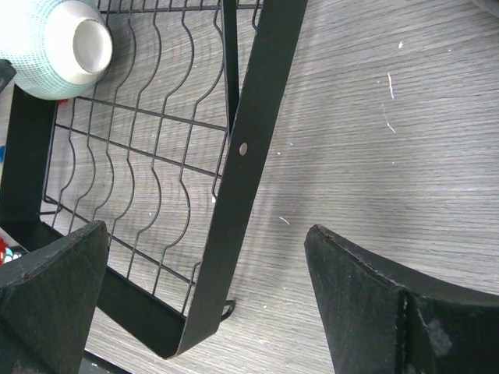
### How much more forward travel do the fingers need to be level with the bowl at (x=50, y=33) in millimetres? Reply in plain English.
Roughly 198 mm.

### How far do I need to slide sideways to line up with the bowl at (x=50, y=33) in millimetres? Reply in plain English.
Probably 132 mm left.

